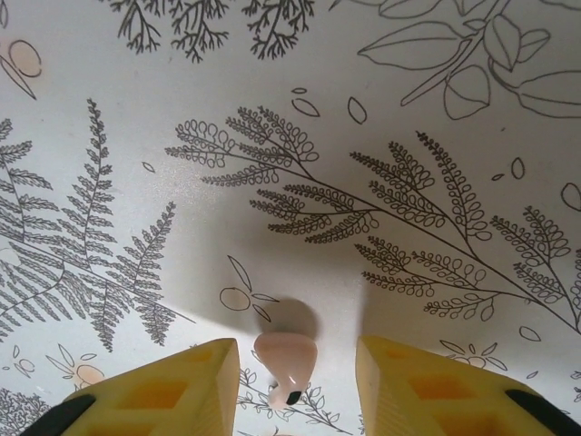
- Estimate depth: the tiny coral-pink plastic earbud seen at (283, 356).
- ~3.5 in
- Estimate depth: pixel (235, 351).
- ~3.5 in
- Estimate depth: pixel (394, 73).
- ~2.6 in
